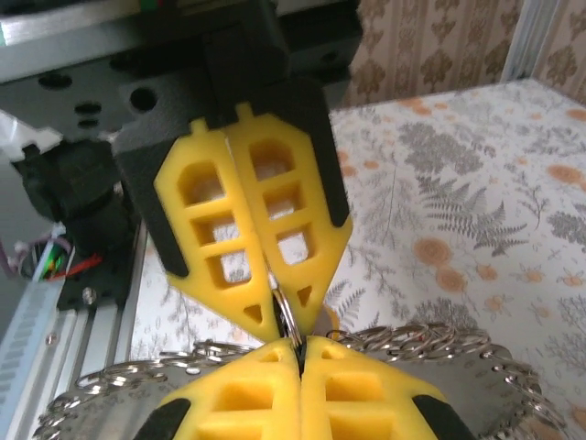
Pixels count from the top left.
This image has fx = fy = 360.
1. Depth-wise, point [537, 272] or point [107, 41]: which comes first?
Point [107, 41]
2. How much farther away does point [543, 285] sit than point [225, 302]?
Roughly 9.9 inches
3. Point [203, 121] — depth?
Roughly 3.3 inches
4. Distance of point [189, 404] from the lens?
Roughly 2.4 inches
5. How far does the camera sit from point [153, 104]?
Roughly 3.4 inches
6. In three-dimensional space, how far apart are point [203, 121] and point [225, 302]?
Roughly 1.8 inches
